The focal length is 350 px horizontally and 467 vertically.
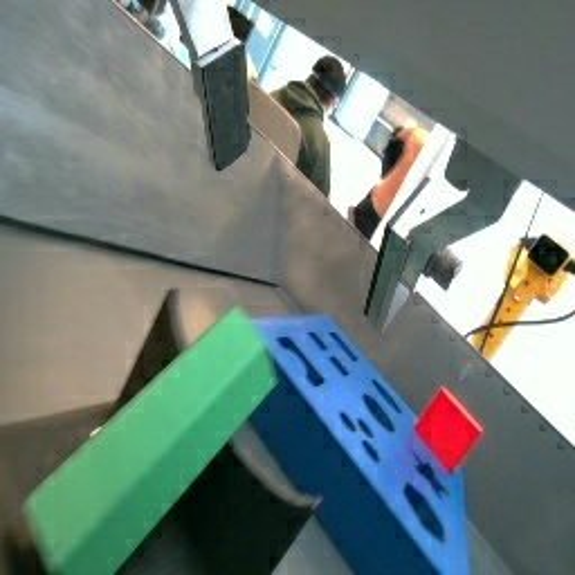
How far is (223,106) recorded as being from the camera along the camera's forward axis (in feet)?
0.539

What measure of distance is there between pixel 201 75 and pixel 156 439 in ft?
0.379

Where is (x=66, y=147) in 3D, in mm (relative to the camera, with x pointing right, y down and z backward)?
(-193, -95, -312)

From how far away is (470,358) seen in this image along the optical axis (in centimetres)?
52.1

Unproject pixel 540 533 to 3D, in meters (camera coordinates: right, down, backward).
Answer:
(0.336, 0.240, -0.451)

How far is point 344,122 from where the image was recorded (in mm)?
3252

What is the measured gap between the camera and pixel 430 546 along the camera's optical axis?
0.252 metres

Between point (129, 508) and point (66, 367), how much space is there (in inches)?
4.75

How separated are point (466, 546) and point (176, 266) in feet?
1.182

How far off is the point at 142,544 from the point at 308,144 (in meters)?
1.677

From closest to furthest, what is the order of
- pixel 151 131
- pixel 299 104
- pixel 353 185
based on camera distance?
pixel 151 131 < pixel 299 104 < pixel 353 185

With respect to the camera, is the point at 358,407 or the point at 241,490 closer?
the point at 241,490

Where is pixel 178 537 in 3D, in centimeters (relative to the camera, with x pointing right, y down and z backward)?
(-5.4, 9.9, -18.3)

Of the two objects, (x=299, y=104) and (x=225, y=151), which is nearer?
(x=225, y=151)

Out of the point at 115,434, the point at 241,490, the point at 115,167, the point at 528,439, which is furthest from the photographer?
the point at 528,439

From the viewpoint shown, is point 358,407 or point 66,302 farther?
point 358,407

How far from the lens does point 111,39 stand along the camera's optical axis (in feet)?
1.207

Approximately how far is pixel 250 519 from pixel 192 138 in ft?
1.287

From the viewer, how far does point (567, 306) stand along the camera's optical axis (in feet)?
6.711

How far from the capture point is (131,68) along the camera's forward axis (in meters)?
0.388

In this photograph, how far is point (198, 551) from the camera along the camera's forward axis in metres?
0.183

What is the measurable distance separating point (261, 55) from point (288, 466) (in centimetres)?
409.3

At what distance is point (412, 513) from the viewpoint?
27.1cm
